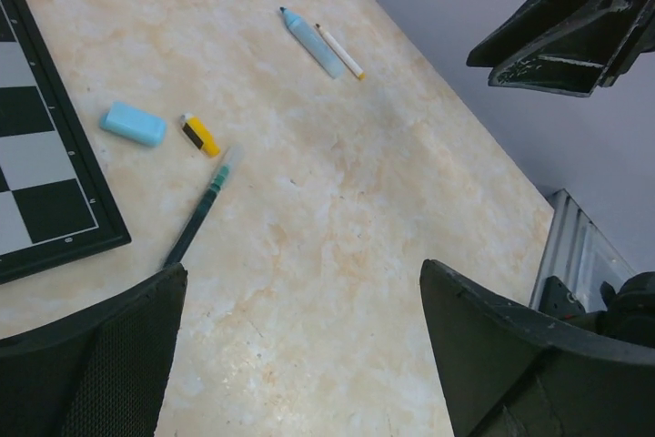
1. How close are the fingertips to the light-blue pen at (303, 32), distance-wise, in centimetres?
Approx. 38.1 cm.
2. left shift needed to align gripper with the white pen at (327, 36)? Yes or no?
No.
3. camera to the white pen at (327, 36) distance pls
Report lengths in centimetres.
Approx. 48.2 cm.
